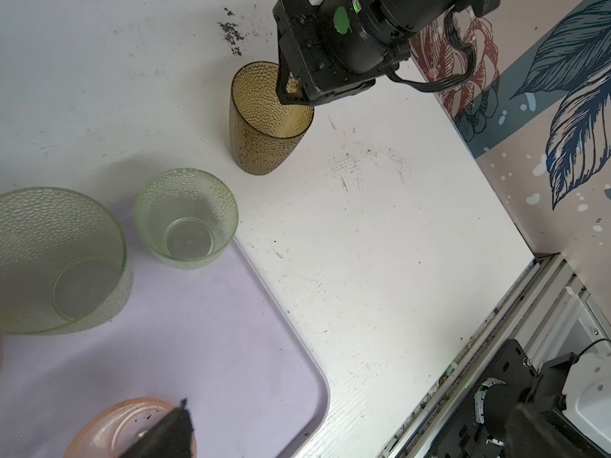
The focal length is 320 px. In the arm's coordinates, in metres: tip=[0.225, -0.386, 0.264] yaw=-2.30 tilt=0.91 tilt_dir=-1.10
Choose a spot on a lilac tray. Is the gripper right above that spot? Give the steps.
Lilac tray: at (202, 341)
Going straight down, the gripper lands at: (231, 386)
Error right in the image ≈ -0.030 m
Error up in the image ≈ 0.037 m
Image right, in the arm's axes = (cos(yaw), sin(yaw)) = (cos(-2.30), sin(-2.30)) = (-0.666, -0.746)
Image up, in the arm's axes = (-sin(yaw), cos(yaw)) = (0.746, -0.666)
Move = error right × image right + error up × image up = -0.030 × (-0.666, -0.746) + 0.037 × (0.746, -0.666) = (0.048, -0.002) m
Target = tip + move = (0.225, -0.386) + (0.048, -0.002) = (0.273, -0.388) m
Distance to move = √(0.048² + (-0.002)²) = 0.048 m
Lined up (within 0.02 m)? 0.048 ≥ 0.02, so no
